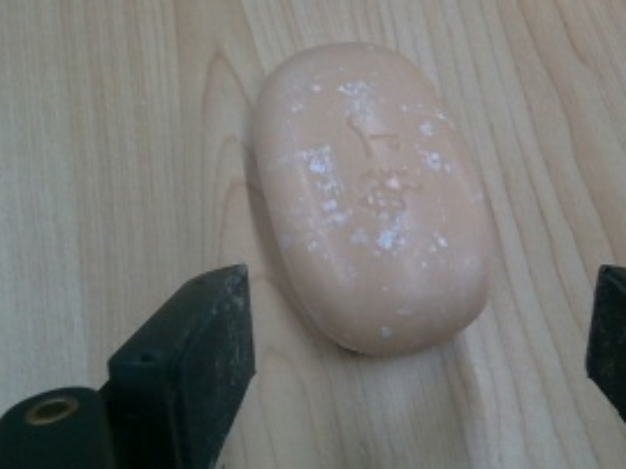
What's the physical length of the soap bar located at (369,191) in cm? Use a full sentence.
The longest side of the soap bar located at (369,191) is approximately 8.7 cm.
Across, is the soap bar located at (369,191) bigger than 13 cm?
no
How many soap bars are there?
There is one soap bar.
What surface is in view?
Light wood-grain surface
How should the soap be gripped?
Gently, across its narrower sides
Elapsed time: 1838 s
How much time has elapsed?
1838 seconds have elapsed.
